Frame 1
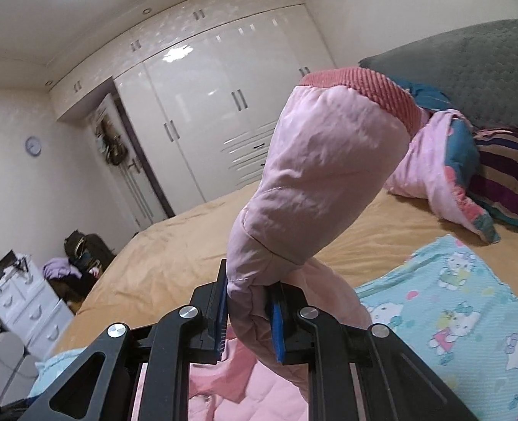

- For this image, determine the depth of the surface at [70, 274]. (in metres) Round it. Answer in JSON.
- {"answer_m": 1.3}
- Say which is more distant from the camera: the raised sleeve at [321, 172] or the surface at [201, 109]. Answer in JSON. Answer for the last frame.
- {"answer": "surface at [201, 109]"}
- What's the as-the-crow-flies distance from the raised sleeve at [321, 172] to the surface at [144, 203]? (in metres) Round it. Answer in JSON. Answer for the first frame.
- {"answer_m": 3.2}
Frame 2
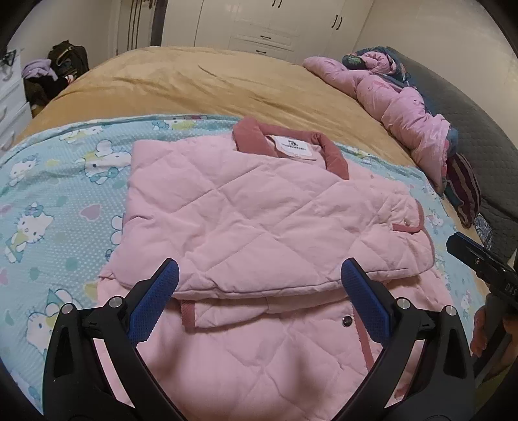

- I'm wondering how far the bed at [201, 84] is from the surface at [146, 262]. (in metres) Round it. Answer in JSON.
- {"answer_m": 0.6}
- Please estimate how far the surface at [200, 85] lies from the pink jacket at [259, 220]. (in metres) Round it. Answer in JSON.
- {"answer_m": 0.5}
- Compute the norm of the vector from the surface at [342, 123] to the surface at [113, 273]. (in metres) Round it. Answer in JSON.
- {"answer_m": 0.7}
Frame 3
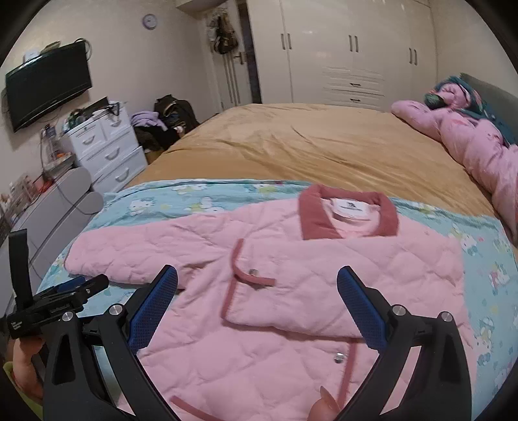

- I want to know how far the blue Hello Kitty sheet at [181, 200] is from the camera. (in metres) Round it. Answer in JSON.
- {"answer_m": 0.5}
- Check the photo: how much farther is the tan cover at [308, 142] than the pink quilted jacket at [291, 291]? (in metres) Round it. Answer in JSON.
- {"answer_m": 0.5}
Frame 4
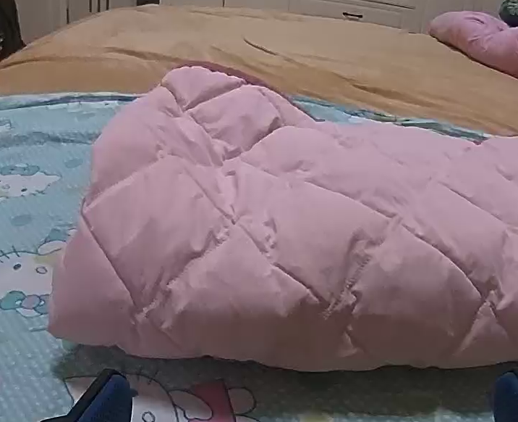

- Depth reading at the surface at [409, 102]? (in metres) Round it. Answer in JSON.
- {"answer_m": 0.8}
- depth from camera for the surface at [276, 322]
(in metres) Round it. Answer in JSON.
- {"answer_m": 0.2}
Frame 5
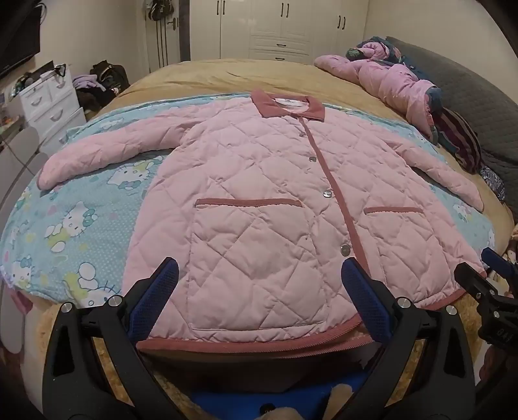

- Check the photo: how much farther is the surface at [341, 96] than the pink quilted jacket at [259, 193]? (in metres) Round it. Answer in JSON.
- {"answer_m": 0.5}
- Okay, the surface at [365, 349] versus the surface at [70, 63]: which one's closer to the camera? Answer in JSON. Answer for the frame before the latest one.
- {"answer": "surface at [365, 349]"}
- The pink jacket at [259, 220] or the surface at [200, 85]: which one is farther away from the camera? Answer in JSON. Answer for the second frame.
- {"answer": "surface at [200, 85]"}
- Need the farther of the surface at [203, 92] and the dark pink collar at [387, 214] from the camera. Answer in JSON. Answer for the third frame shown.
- {"answer": "surface at [203, 92]"}
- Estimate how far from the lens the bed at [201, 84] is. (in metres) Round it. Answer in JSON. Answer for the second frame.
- {"answer_m": 0.5}
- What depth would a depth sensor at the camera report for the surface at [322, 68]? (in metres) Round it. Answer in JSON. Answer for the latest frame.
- {"answer_m": 1.3}
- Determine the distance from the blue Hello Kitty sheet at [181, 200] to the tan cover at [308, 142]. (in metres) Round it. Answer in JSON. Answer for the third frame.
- {"answer_m": 0.5}
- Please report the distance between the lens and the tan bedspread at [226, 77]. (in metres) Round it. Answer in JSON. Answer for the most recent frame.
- {"answer_m": 0.9}
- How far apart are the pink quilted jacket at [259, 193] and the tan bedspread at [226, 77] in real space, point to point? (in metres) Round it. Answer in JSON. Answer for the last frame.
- {"answer_m": 0.9}
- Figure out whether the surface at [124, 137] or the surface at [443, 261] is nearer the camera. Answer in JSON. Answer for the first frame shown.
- {"answer": "surface at [443, 261]"}
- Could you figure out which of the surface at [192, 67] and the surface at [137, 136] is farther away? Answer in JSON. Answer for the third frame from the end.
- {"answer": "surface at [192, 67]"}
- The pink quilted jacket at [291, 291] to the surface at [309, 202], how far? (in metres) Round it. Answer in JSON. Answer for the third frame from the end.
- {"answer_m": 0.2}
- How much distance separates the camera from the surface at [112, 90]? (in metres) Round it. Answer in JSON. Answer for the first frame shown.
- {"answer_m": 2.2}
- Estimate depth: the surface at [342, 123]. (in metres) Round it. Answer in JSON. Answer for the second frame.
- {"answer_m": 0.6}
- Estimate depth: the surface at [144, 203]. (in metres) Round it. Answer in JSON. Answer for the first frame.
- {"answer_m": 2.9}
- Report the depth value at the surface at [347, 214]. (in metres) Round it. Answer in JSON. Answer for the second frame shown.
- {"answer_m": 0.2}
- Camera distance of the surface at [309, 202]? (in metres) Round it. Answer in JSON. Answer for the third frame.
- {"answer_m": 0.4}
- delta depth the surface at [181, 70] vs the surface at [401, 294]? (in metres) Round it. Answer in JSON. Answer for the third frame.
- {"answer_m": 1.8}
